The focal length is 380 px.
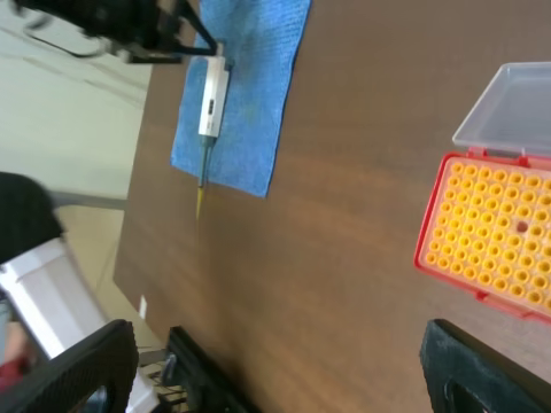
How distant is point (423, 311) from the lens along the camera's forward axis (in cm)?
31.7

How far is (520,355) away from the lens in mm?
261

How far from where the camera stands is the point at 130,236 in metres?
0.845

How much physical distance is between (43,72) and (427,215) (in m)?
1.483

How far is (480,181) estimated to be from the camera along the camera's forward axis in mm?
238

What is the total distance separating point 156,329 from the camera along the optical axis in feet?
2.303

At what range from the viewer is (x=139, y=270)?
31.01 inches

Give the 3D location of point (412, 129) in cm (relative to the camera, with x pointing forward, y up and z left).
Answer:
(34.2, 7.1, -12.5)

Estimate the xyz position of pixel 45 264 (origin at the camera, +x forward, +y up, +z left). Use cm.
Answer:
(34.0, -5.3, 20.8)

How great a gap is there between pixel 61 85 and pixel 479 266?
1.525 meters

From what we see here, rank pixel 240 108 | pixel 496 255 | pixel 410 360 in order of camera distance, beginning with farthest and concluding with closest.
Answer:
1. pixel 240 108
2. pixel 410 360
3. pixel 496 255

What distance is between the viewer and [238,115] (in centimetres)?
55.6

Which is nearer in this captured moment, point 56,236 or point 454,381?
point 454,381

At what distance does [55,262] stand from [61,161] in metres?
1.256

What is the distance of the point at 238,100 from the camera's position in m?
0.559

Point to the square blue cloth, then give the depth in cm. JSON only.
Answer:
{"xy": [262, 93], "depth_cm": 51.6}

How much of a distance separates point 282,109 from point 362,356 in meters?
0.304

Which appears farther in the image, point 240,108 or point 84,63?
point 84,63
